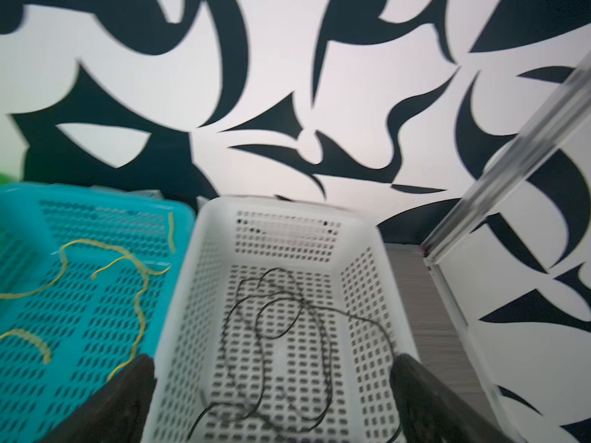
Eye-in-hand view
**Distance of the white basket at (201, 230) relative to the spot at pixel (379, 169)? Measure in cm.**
28.8 centimeters.

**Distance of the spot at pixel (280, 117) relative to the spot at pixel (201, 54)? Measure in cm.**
11.5 centimeters.

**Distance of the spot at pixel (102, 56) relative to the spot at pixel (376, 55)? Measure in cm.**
31.1 centimeters.

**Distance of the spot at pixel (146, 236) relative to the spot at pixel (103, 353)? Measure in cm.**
14.7 centimeters.

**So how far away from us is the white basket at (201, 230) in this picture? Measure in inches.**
12.5 inches.

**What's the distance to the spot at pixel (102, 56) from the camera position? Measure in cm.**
26.4 centimeters.

